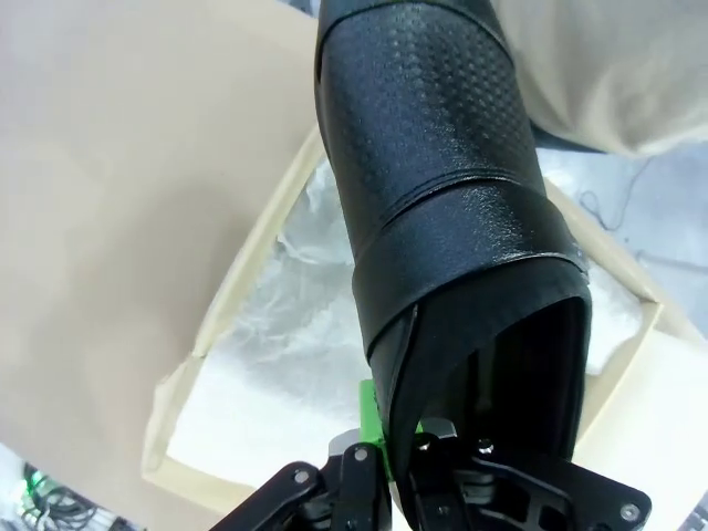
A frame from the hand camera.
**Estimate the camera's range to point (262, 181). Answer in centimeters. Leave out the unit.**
33.6

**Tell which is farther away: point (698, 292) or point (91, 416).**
point (698, 292)

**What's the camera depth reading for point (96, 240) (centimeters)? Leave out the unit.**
32.1

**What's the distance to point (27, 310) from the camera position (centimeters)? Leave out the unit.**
32.0

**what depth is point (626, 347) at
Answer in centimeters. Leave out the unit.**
29.7

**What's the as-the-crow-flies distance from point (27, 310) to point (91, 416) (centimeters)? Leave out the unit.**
13.6

